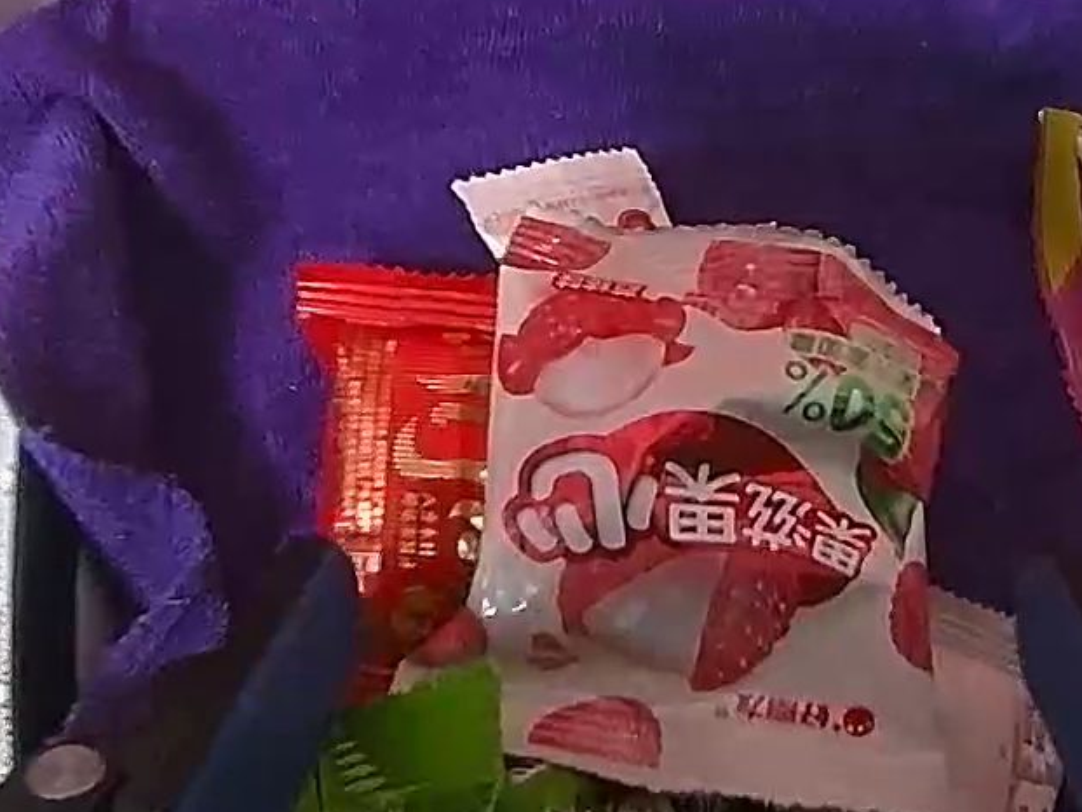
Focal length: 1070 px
- If the camera had to dodge the strawberry packet at column 711, row 436, which way should it dodge, right or left?
A: right
B: left
- B: left
- Which way should the camera turn, left or right, for the purple cloth at column 150, row 145 to still be visible after whatever is at the centre of the current view has left the frame?
A: left
B: right
- A: left
